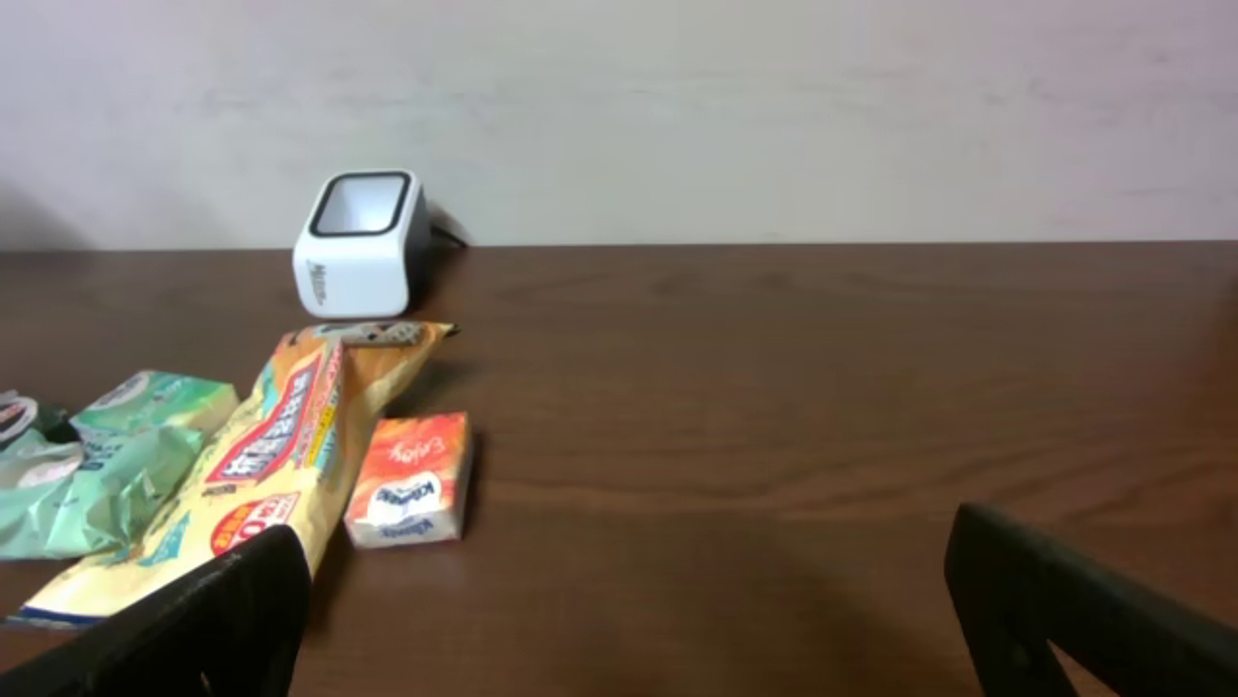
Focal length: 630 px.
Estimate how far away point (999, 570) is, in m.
0.081
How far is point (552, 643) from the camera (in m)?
0.258
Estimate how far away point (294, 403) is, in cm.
34.7
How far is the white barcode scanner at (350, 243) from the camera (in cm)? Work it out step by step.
True size ≈ 10.9 cm
Edge pixels: (294, 243), (432, 243)
Apparent size = 432 − 294 = 138 px
Distance = focal length × true size ÷ apparent size = 630 × 10.9 ÷ 138 = 49.8 cm
